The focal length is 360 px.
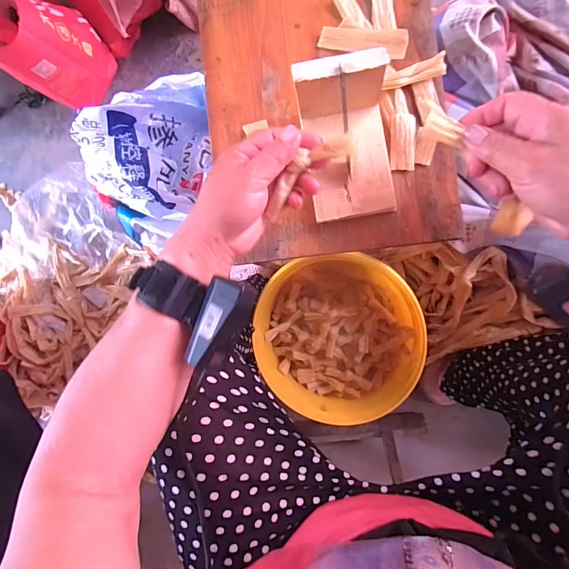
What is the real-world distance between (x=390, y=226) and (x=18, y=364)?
88.8 cm

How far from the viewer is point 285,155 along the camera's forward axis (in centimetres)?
27.8

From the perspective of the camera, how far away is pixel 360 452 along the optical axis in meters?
0.779

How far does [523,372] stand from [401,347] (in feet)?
0.547

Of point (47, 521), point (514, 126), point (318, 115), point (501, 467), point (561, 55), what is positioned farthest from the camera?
point (561, 55)

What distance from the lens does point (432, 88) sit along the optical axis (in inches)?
13.55

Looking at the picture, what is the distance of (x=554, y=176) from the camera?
0.777ft

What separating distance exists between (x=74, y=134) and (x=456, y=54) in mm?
614

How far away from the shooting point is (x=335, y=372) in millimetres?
630

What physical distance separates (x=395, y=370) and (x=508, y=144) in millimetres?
437

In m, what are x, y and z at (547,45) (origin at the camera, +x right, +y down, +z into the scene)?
(0.409, -0.377, 0.557)

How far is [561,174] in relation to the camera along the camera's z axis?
9.24 inches

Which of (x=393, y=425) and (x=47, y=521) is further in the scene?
(x=393, y=425)

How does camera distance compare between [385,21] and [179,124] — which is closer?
[385,21]

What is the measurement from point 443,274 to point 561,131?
0.466 meters

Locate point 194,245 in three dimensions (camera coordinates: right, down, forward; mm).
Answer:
(-72, -32, 276)

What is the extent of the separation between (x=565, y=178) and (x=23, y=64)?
0.823 m

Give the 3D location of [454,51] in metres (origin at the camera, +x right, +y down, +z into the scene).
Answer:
(0.266, -0.371, 0.555)

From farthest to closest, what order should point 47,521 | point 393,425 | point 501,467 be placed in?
point 393,425
point 501,467
point 47,521

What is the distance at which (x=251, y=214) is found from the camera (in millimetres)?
283

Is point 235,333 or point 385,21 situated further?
point 385,21

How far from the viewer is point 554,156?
0.234 metres

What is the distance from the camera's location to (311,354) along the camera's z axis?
63.0 centimetres
